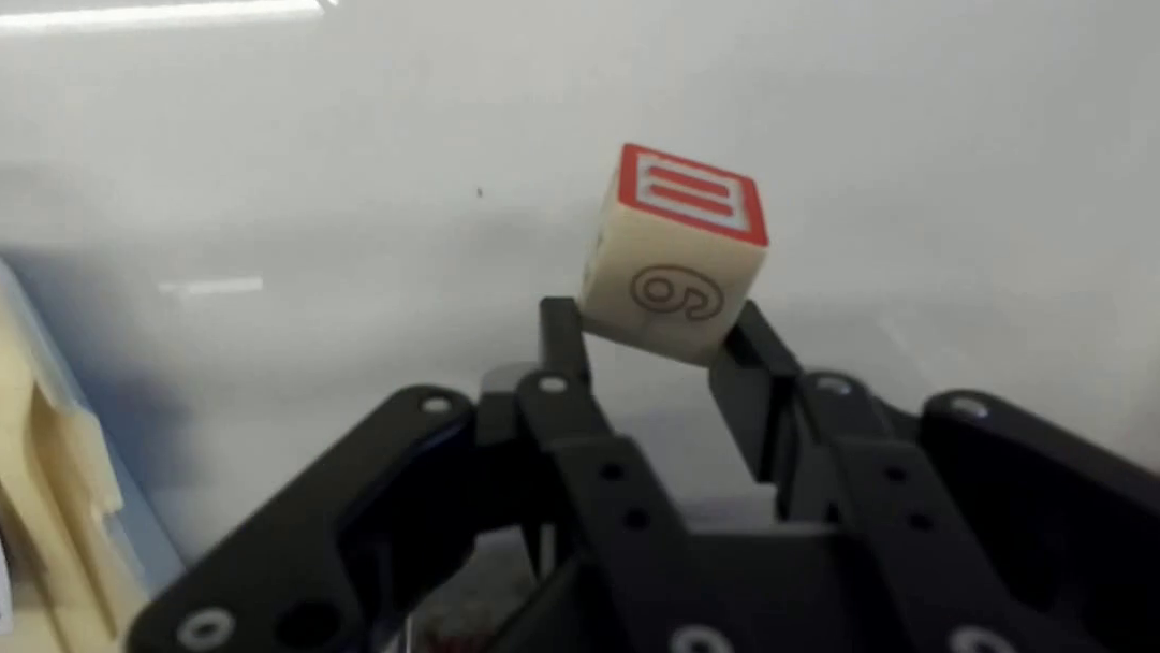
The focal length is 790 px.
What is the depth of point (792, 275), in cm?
24.0
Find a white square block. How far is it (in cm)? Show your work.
Pixel: (676, 257)
Edge pixels: (648, 350), (705, 163)
Apparent span = √((705 - 648)² + (350 - 163)²) = 195 px
True span ≈ 3.9 cm
Depth = focal length × true span / apparent span = 790 × 3.9 / 195 = 15.8 cm
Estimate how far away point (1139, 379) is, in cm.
26.2
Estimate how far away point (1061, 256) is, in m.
0.241
